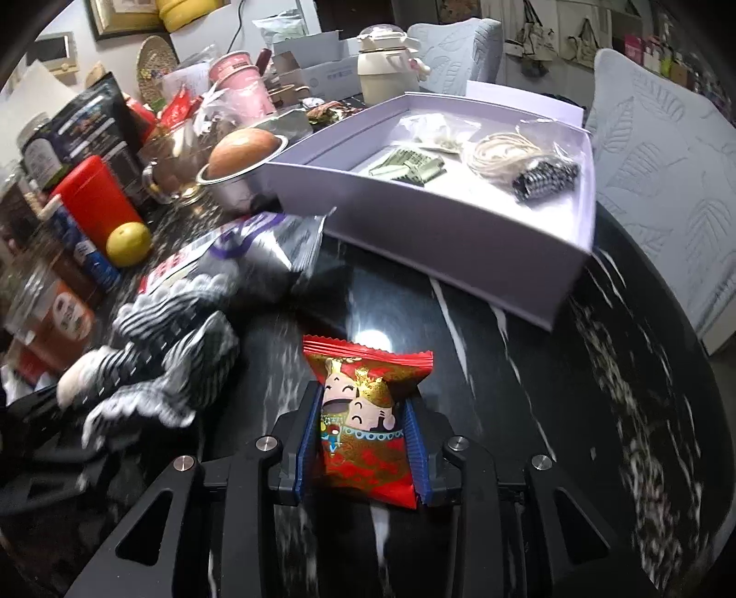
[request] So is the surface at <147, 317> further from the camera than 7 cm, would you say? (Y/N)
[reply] Y.
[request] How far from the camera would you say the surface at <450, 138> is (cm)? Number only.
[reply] 24.7
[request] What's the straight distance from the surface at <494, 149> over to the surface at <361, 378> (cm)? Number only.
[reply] 24.4
